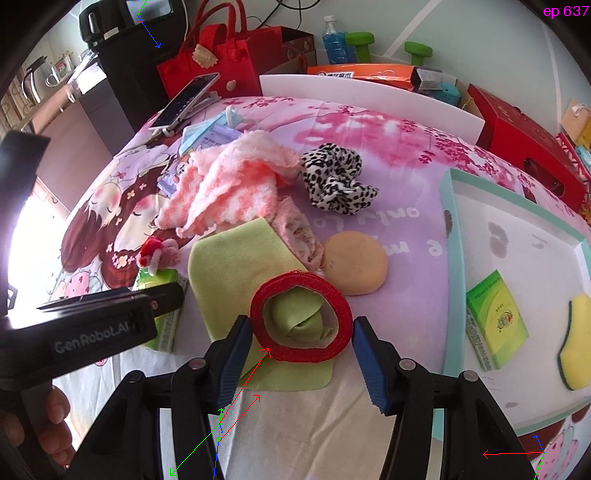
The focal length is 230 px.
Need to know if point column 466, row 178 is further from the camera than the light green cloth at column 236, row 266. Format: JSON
{"value": true}

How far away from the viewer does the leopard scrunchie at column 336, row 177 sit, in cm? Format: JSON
{"value_cm": 16.0}

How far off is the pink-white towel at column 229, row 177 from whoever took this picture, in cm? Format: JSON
{"value_cm": 14.8}

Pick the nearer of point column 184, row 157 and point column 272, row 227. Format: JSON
{"value": "point column 272, row 227"}

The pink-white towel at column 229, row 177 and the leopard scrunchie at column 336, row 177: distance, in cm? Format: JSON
{"value_cm": 7.8}

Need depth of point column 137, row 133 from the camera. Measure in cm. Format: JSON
{"value_cm": 32.0}

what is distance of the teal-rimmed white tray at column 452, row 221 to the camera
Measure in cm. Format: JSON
{"value_cm": 15.9}

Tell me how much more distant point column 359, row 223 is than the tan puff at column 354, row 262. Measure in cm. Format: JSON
{"value_cm": 3.5}

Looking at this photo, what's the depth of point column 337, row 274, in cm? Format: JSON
{"value_cm": 15.1}

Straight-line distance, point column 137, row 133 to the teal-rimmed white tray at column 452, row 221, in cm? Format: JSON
{"value_cm": 53.5}

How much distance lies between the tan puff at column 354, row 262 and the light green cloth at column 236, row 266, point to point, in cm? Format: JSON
{"value_cm": 7.8}

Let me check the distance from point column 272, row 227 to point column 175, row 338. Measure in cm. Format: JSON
{"value_cm": 11.5}

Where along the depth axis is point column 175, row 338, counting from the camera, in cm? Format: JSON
{"value_cm": 15.1}

